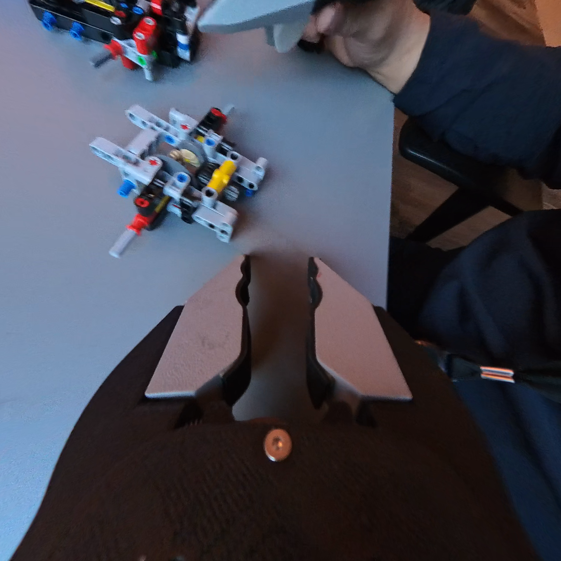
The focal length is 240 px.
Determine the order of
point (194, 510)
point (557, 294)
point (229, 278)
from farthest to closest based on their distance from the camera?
point (557, 294), point (229, 278), point (194, 510)

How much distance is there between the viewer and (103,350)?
12.0cm

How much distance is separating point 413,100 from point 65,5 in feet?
0.963

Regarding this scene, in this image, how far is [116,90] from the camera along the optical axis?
0.159 meters

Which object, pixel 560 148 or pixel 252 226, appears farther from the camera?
pixel 560 148

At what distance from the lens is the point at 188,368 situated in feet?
0.229

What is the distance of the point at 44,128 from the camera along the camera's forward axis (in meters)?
0.139

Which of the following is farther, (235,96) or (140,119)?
(235,96)

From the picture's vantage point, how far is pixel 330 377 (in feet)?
0.223

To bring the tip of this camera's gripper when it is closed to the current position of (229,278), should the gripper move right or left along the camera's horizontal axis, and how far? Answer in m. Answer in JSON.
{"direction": "left", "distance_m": 0.023}

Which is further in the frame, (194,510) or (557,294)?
(557,294)

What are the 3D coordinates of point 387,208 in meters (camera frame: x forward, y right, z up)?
(0.205, 0.094, 0.063)

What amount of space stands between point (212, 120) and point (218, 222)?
0.223ft

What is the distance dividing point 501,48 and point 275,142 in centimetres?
23.4

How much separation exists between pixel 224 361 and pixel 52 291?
11.1cm

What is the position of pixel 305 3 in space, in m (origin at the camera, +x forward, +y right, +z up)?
(0.127, 0.014, 0.149)

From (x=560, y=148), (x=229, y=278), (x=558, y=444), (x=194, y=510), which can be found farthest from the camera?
(x=560, y=148)

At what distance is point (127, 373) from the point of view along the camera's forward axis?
0.068 metres

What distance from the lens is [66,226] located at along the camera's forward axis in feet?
0.424

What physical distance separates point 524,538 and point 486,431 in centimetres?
17.2

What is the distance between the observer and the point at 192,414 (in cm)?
6.4

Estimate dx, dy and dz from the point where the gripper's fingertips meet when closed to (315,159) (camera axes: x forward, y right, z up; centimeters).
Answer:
(4.3, 2.9, 8.6)

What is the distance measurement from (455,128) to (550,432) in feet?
0.949

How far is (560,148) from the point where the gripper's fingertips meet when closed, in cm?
33.0

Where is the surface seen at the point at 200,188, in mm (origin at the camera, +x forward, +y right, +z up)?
(141, -48, 55)

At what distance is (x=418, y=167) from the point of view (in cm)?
131.9

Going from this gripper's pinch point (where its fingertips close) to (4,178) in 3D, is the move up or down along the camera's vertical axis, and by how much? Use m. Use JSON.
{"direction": "up", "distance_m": 0.040}
